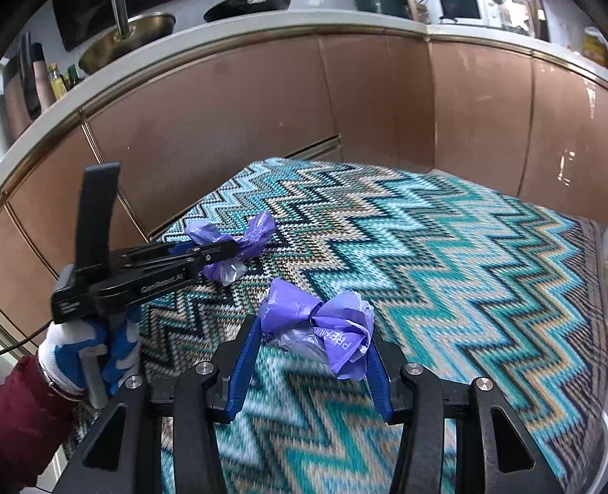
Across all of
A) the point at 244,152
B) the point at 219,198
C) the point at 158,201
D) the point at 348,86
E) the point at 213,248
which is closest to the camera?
the point at 213,248

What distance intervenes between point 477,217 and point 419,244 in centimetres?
8.9

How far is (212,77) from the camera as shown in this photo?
0.398m

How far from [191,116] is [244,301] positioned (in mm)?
415

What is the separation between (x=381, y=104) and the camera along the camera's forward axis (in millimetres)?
688

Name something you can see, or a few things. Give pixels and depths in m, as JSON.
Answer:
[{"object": "rug", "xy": [463, 265], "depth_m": 0.192}]

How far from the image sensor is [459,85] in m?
0.687

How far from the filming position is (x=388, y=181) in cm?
31.2

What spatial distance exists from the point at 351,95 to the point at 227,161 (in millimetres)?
408

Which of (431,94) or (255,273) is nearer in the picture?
(255,273)

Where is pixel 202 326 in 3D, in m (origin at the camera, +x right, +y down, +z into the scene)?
(-0.097, 0.075, 0.211)

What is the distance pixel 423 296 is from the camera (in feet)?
0.597

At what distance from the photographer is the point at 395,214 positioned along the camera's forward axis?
263mm

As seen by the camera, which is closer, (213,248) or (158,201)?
(213,248)

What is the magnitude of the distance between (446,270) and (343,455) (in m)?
0.171

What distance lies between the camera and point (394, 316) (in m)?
0.177

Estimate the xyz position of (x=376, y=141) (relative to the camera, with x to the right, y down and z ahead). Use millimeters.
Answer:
(244, -360, 756)

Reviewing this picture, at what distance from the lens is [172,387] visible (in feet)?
0.218
